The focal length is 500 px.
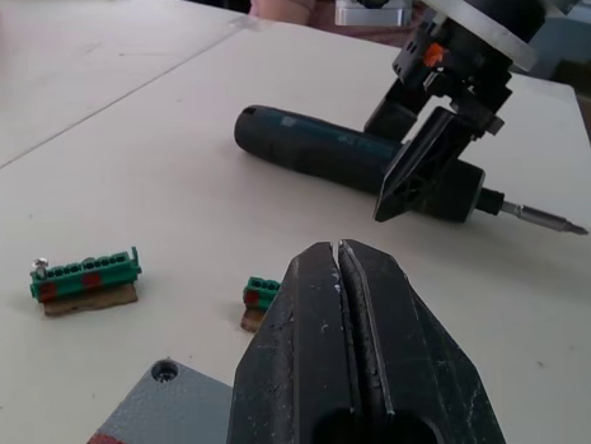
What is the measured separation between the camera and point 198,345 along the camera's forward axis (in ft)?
0.756

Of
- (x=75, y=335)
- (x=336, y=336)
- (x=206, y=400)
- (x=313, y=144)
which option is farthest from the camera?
(x=313, y=144)

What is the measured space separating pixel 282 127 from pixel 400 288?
0.268 m

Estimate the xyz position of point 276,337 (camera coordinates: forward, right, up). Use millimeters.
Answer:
(69, -3, -16)

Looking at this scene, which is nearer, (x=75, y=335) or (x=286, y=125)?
(x=75, y=335)

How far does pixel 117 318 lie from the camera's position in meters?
0.235

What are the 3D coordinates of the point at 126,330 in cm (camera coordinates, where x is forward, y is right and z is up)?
(23.1, -7.9, -5.0)

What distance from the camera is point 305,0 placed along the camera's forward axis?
2.809 feet

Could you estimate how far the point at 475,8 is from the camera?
0.868 feet

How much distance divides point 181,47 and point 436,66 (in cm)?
34.4

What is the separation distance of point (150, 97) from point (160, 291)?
0.234 metres

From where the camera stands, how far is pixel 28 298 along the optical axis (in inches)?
9.37

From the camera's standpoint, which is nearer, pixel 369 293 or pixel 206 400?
pixel 369 293

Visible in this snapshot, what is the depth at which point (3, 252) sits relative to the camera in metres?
0.259

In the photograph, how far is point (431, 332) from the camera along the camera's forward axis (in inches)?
2.72

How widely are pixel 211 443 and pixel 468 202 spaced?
0.747 ft

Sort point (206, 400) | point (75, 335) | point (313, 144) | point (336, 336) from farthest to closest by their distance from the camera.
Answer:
1. point (313, 144)
2. point (75, 335)
3. point (206, 400)
4. point (336, 336)

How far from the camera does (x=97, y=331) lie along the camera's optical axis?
22.8 centimetres

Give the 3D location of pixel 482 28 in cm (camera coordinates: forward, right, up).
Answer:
(26.0, 9.8, 10.2)

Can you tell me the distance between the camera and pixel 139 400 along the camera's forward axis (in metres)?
0.143

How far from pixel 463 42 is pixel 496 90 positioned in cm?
3.4

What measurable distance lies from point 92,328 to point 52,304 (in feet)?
0.076

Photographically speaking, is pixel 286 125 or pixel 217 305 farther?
pixel 286 125
